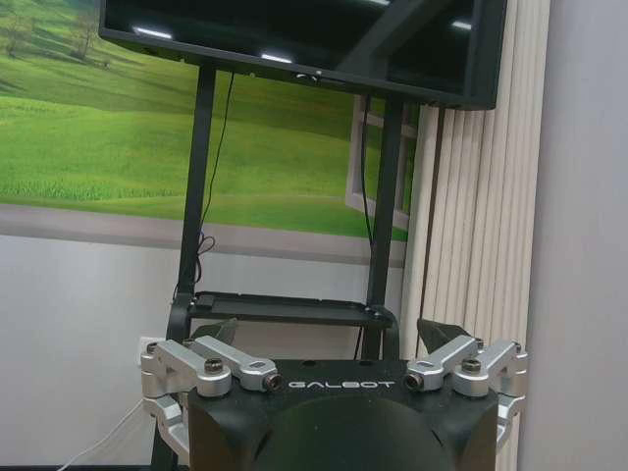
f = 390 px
The spot at (314, 83) or the spot at (221, 190): which one is nearer the camera?
a. the spot at (221, 190) b. the spot at (314, 83)
=> b.
Can you measure the spot at (459, 249) to the spot at (114, 428)?
a. 187.7cm b. 110.3cm c. 64.8cm d. 319.4cm
=> b.
Please determine how far apart the spot at (314, 83) and the spot at (563, 174) are.
a. 34.8cm b. 16.4cm c. 73.8cm
=> c.
I'd like to know the distance between the spot at (544, 175) and the spot at (221, 190).
a. 95.1cm b. 192.0cm
=> a.
